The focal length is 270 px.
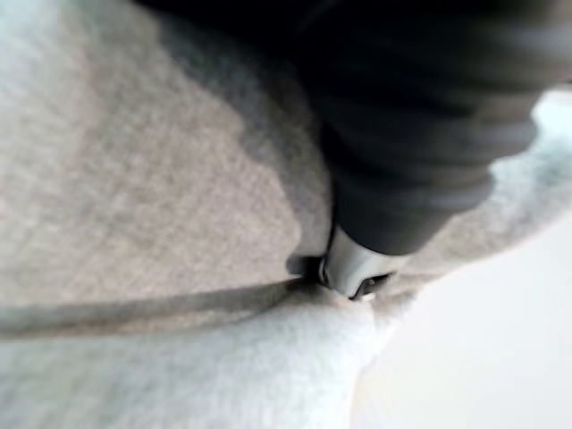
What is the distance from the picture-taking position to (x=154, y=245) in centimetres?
6.5

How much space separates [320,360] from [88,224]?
0.227 ft

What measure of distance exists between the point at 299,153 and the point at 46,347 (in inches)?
2.98

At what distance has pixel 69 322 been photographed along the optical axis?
0.065 meters

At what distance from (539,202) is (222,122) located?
0.281 feet

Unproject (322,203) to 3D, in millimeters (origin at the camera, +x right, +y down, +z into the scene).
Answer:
(8, -5, 75)

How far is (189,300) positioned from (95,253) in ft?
0.084

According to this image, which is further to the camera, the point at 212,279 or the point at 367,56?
the point at 212,279

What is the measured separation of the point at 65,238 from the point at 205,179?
0.031 m

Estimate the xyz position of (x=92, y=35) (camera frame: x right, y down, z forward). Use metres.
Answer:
(-0.036, -0.033, 0.048)

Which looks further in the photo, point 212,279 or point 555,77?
point 212,279

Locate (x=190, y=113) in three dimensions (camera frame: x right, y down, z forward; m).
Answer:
(-0.023, -0.024, 0.059)

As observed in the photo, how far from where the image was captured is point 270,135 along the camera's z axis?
67 mm

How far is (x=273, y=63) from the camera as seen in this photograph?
0.204 ft

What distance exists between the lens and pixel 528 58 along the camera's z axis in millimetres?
42

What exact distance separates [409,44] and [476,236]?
5.8 cm

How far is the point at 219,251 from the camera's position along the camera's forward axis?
0.072 m

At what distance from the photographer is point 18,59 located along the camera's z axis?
0.045 meters

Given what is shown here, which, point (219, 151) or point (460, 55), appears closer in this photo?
point (460, 55)

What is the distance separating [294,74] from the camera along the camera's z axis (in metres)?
0.064

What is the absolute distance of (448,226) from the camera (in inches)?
3.04
